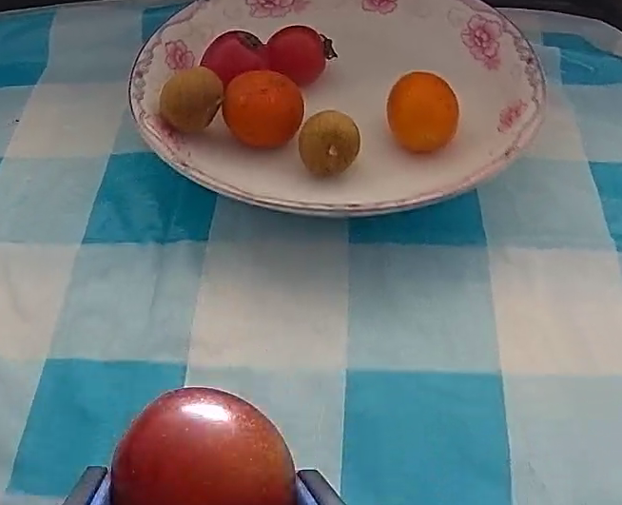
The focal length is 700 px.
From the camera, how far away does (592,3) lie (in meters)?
0.37

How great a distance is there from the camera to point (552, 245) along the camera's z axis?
0.28m

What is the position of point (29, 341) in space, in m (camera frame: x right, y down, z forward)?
(-0.107, 0.033, 0.252)

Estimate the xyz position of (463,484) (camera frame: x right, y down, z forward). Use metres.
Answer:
(0.050, 0.072, 0.213)

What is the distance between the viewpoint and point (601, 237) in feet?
0.92

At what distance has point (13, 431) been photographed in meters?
0.23

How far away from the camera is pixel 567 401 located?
0.758ft

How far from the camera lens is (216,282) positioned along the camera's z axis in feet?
0.88

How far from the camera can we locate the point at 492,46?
1.064 feet

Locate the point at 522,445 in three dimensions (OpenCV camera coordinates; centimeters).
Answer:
(7.1, 6.2, 22.1)

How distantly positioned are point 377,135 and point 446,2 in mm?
93

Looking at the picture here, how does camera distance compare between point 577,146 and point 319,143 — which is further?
point 577,146

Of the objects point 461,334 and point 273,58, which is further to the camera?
point 273,58

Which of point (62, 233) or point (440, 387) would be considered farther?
point (62, 233)

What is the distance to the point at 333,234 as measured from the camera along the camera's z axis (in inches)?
11.15

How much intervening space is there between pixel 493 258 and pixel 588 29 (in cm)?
18.4

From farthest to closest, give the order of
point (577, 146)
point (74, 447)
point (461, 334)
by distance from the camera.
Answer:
point (577, 146) > point (461, 334) > point (74, 447)

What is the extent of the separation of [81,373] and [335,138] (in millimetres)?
134

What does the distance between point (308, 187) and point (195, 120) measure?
0.06m

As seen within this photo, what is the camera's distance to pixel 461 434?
0.738ft

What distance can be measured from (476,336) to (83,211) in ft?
0.57

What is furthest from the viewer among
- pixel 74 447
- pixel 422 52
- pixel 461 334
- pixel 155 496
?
pixel 422 52

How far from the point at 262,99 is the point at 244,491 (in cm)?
19.6
